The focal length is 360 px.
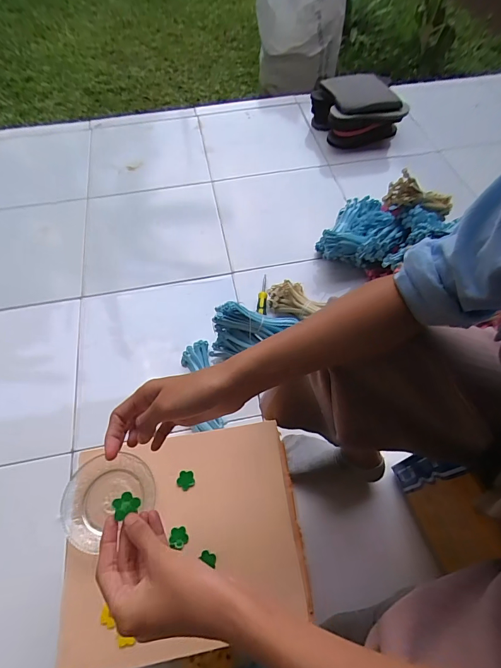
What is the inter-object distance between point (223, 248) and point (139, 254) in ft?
1.358

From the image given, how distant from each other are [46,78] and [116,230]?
1.026m

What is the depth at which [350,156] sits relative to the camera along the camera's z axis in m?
1.174

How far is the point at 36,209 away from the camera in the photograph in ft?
3.885

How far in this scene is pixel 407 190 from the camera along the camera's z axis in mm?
817

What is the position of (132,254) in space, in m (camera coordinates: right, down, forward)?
(-0.561, -0.376, 1.714)

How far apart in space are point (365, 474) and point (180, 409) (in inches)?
18.59

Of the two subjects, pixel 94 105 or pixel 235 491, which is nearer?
pixel 235 491

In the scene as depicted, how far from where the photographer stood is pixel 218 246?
6.074ft

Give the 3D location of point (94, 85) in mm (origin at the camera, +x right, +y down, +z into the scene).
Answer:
(-797, -1267, 1844)

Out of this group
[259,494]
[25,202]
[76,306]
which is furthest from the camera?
[25,202]

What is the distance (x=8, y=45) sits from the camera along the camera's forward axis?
199.2cm

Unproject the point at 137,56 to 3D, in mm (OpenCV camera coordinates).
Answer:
(-632, -1556, 2027)

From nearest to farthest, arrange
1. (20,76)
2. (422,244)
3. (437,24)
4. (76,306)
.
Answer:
(422,244)
(76,306)
(437,24)
(20,76)

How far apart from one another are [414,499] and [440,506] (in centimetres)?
8.4

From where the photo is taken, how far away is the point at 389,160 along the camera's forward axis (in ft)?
4.092

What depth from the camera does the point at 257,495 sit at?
1.580 ft

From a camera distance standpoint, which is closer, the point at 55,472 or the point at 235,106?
the point at 55,472

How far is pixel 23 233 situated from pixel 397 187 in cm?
122.1

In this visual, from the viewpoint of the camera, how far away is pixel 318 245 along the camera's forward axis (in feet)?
3.043

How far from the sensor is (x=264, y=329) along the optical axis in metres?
0.783

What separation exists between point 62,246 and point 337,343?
1.454m

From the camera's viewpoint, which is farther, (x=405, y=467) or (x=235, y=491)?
(x=405, y=467)
